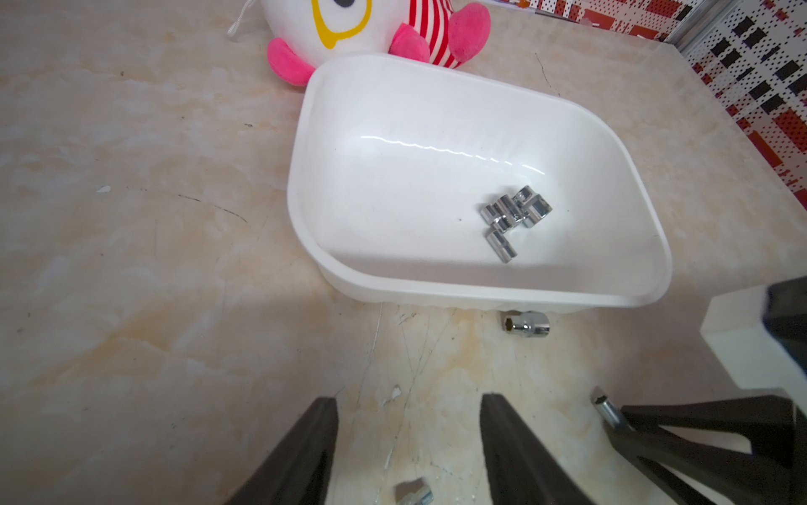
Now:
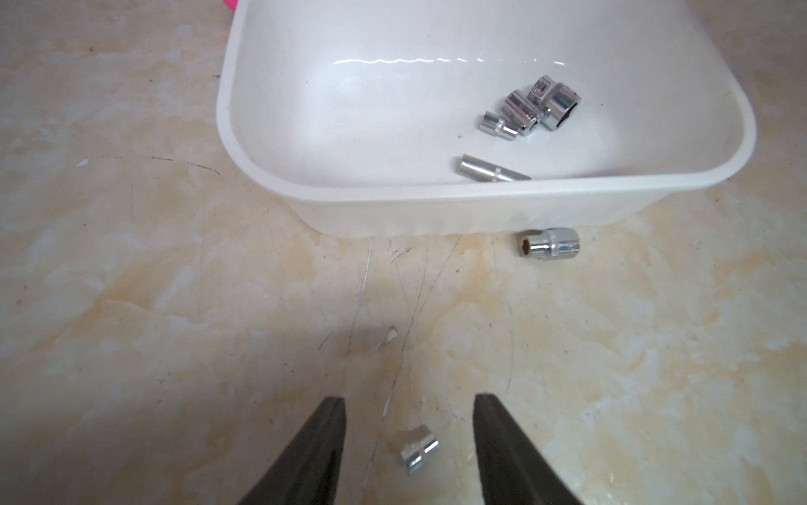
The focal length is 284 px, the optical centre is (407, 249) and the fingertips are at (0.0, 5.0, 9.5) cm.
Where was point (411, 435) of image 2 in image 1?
[408, 487]
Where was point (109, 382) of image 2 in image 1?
[119, 424]
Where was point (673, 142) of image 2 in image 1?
[617, 259]
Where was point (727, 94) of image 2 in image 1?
[656, 236]
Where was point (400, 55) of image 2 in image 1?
[417, 141]
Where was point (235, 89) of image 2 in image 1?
[303, 162]
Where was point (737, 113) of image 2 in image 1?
[662, 252]
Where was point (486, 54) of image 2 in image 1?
[485, 154]
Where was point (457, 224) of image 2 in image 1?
[458, 302]
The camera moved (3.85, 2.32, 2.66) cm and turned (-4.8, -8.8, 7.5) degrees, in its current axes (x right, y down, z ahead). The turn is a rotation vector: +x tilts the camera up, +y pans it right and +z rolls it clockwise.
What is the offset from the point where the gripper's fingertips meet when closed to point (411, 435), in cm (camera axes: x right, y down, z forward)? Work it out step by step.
In image 1: (408, 487)
Lens distortion: small
With the camera's turn undone = (408, 487) rotated by (4.8, 8.8, -7.5) degrees = (479, 448)
Shift in x = 479 - 411 = 68 px
Pixels from centre = 479 - 407 = 72 px
Depth = (focal length * move right - pixels from centre * move ahead) / shift = (284 * 3.85 - 72 * 2.66) / 68 = (1093.4 - 191.52) / 68 = 901.88 / 68 = 13.3 cm
Right of the camera ≈ 0.2 cm
Down from the camera ≈ 8.2 cm
From the fingertips = (right, down, depth) - fingertips = (0.2, 8.2, 13.3) - (0.0, 5.0, 9.5) = (0.2, 3.2, 3.8) cm
Between the fingers? no
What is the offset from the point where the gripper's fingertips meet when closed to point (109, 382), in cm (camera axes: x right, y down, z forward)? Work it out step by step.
In image 1: (119, 424)
Lens distortion: small
With the camera's turn undone = (119, 424) rotated by (4.8, 8.8, -7.5) degrees = (225, 402)
Shift in x = 225 - 109 = 116 px
Pixels from centre = 225 - 407 = -182 px
Depth = (focal length * move right - pixels from centre * move ahead) / shift = (284 * 3.85 - (-182) * 2.66) / 116 = (1093.4 - (-484.12)) / 116 = 1577.52 / 116 = 13.6 cm
Right of the camera ≈ -14.3 cm
Down from the camera ≈ 5.9 cm
From the fingertips = (right, down, depth) - fingertips = (-14.3, 5.9, 13.6) - (0.0, 5.0, 9.5) = (-14.3, 0.9, 4.1) cm
Between the fingers? no
